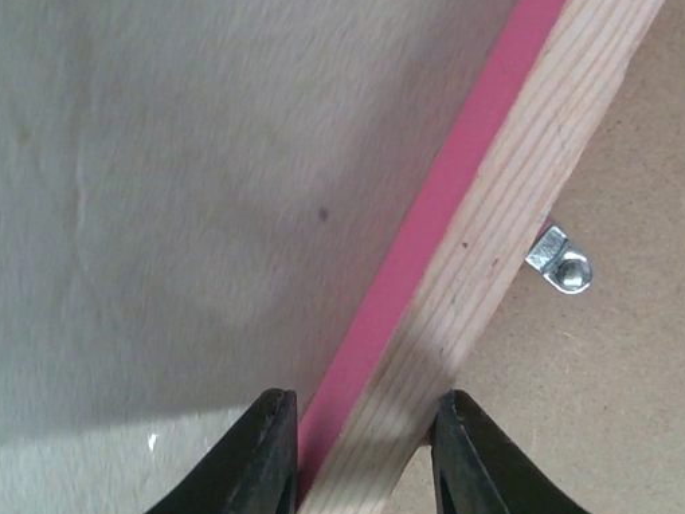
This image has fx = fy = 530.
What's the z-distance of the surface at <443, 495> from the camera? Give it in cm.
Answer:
Depth: 8.6 centimetres.
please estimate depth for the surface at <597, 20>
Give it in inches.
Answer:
3.0 inches, roughly.
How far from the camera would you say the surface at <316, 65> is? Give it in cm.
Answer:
Around 8.7 centimetres.
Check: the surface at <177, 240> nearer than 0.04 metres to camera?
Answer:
No
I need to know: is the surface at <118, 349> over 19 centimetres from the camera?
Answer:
No
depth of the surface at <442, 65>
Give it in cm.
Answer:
Somewhere near 8.9 centimetres.
